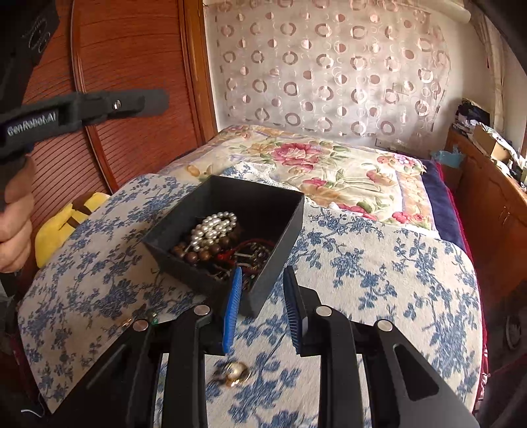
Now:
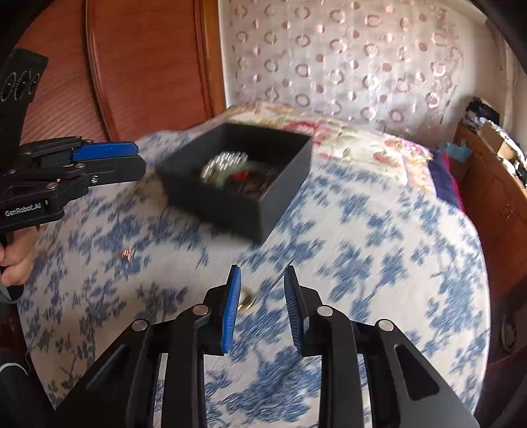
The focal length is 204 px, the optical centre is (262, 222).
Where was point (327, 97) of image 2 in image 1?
[317, 115]
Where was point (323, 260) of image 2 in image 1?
hidden
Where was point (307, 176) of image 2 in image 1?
[299, 233]
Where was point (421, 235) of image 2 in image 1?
[416, 286]
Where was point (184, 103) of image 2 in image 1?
[174, 130]
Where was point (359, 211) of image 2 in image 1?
[353, 271]
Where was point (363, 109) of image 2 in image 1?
[354, 124]
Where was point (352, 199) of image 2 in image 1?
[345, 256]
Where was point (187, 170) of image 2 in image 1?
[174, 237]
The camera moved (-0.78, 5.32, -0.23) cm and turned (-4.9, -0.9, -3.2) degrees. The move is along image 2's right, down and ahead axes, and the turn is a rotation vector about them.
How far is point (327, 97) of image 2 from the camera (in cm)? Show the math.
Same point in image 1: (317, 115)
Lens distortion: too large to triangulate
Depth ≈ 161.2 cm
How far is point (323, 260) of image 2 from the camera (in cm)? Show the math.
Same point in image 1: hidden, so can't triangulate
Depth ≈ 16.9 cm
